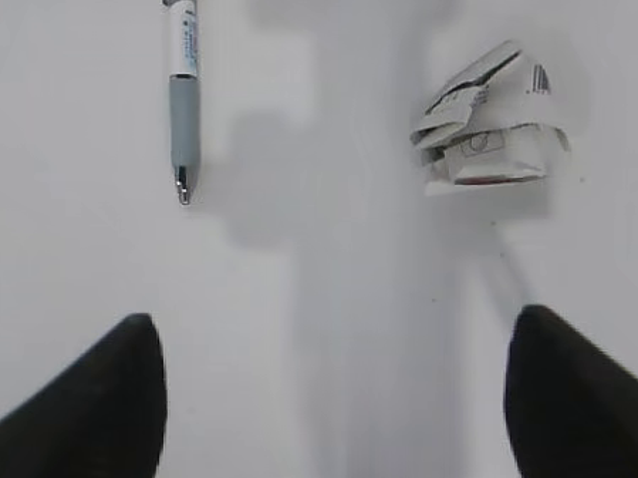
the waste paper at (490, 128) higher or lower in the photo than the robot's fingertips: higher
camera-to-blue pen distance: 11.5 in
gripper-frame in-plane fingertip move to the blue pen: 2.4 in to the left / 0.7 in up
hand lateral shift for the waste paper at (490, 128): 2.5 in to the right
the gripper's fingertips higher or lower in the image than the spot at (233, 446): higher
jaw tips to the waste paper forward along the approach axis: 6.4 in
